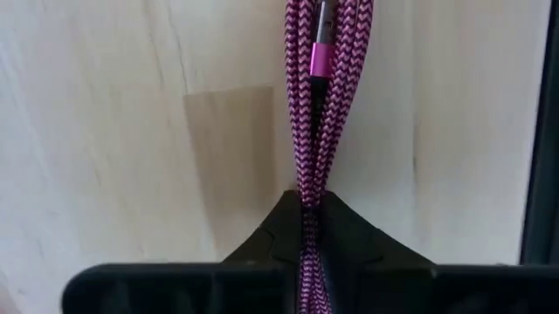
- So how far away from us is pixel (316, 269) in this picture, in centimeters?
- 9.8 cm.
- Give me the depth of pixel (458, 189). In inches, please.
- 4.5 in.
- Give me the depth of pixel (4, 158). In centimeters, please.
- 9.0 cm.
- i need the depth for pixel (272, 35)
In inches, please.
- 3.6 in.
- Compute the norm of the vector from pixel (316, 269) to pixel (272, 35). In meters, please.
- 0.080 m.
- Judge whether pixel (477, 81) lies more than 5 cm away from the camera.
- Yes.
